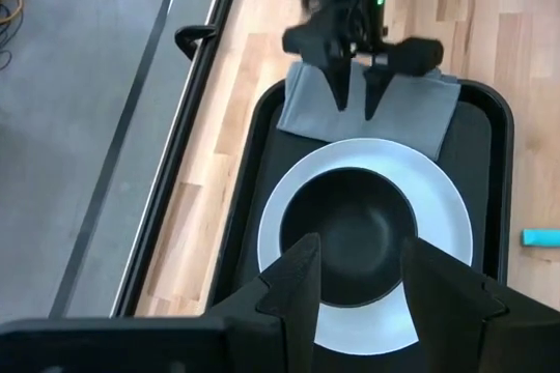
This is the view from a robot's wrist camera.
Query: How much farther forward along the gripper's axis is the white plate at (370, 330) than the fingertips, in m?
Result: Around 0.218m
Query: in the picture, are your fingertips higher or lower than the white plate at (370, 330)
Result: Higher
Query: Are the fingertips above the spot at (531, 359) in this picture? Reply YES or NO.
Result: YES
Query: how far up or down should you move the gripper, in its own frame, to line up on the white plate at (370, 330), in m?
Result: 0.235m down
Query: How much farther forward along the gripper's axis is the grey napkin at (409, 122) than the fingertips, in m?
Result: Around 0.350m
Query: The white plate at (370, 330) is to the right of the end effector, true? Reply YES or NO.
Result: YES
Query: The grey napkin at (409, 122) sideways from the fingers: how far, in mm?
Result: 92mm to the right
